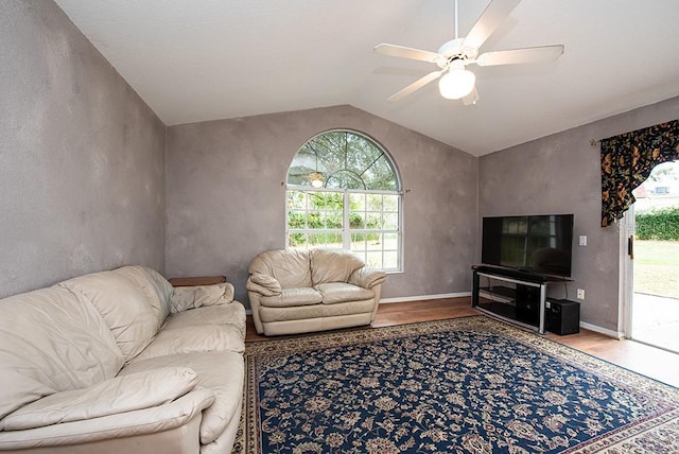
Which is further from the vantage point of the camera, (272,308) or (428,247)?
(428,247)

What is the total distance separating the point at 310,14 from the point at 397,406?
9.47 ft

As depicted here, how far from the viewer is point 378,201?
488 cm

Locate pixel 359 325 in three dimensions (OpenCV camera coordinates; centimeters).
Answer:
(23, 117, 359)

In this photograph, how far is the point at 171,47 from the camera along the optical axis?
2.31m

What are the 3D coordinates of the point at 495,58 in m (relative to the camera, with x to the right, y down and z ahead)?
(1.01, -1.09, 1.94)

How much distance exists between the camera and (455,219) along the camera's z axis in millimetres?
5211

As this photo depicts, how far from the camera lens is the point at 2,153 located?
1414 millimetres

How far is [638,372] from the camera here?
253cm

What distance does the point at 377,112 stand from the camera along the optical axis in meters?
4.66

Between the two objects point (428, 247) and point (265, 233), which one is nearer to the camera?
point (265, 233)

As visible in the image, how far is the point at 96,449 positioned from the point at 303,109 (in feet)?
13.8

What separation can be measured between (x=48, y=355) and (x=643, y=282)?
503 centimetres

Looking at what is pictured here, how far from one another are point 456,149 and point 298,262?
3.37 meters

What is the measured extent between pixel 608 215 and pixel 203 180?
4.90 metres

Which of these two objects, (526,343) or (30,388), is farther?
(526,343)

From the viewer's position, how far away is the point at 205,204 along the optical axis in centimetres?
402

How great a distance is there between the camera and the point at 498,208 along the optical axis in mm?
4914

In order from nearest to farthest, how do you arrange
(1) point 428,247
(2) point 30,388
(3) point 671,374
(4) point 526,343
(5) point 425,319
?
(2) point 30,388 < (3) point 671,374 < (4) point 526,343 < (5) point 425,319 < (1) point 428,247

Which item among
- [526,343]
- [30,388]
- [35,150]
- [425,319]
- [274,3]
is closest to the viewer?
[30,388]

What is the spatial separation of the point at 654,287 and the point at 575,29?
292cm

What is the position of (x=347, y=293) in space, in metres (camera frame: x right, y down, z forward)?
(0.09, 0.77, 3.49)

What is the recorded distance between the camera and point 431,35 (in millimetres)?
2814
